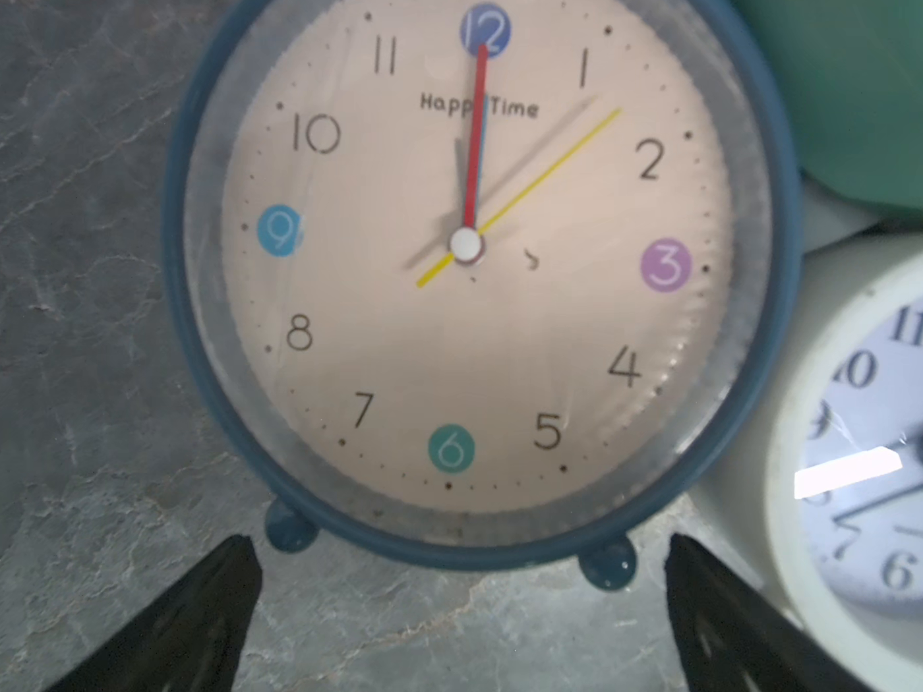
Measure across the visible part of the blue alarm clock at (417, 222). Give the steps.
Physical size ≈ 12.5 cm
Opposite edges: (165, 193), (798, 268)
Size in the image = √((798 - 165)² + (268 - 193)²) = 637 px
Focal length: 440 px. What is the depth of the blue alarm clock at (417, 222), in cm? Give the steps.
Depth = focal length · physical size / size in the image = 440 · 12.5 / 637 = 8.6 cm
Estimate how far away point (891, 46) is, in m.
0.062
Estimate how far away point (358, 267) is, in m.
0.097
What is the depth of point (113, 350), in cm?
13.2
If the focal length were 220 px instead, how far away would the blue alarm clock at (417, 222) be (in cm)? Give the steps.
Depth = focal length · physical size / size in the image = 220 · 12.5 / 637 = 4.3 cm
